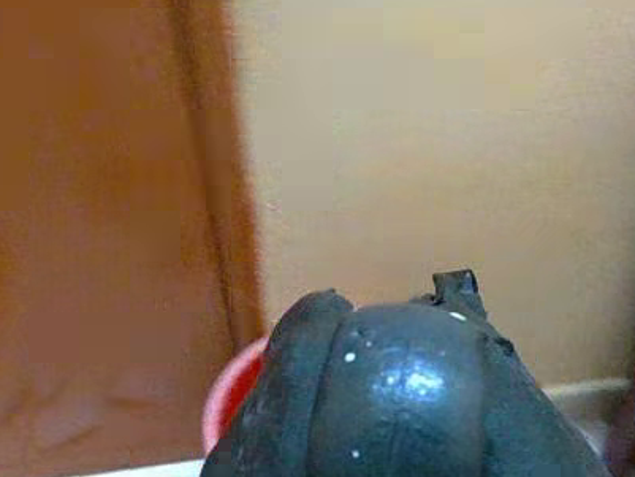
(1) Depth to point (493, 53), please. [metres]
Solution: 0.566
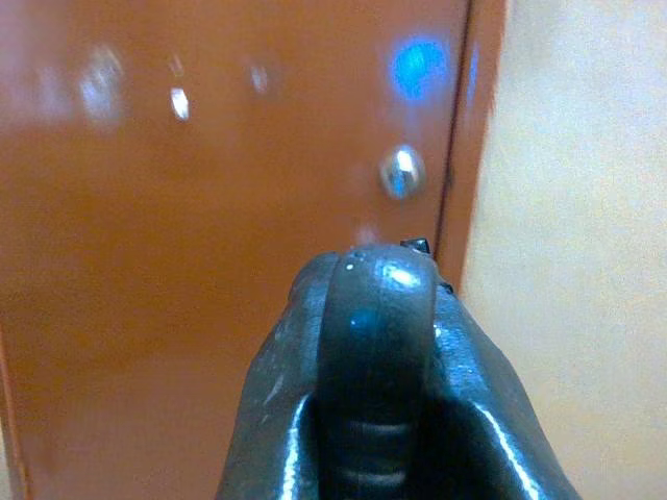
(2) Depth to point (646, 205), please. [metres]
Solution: 0.474
